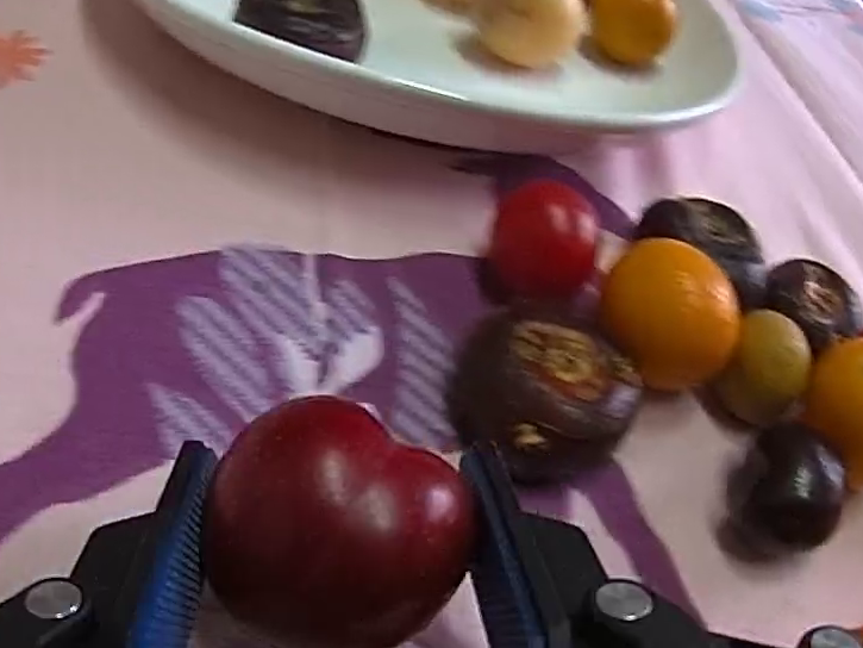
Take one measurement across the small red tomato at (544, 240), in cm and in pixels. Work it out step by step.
Physical span ≈ 2.6 cm
Endpoints: (492, 234), (596, 246)
Apparent span = √((596 − 492)² + (246 − 234)²) = 105 px
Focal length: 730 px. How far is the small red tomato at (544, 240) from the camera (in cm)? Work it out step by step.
Distance = focal length × physical span ÷ apparent span = 730 × 2.6 ÷ 105 = 18.1 cm
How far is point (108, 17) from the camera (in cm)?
24.3
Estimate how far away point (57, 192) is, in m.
0.184
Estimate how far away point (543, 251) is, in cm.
17.1
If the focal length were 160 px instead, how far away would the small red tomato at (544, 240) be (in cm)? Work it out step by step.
Distance = focal length × physical span ÷ apparent span = 160 × 2.6 ÷ 105 = 4.0 cm
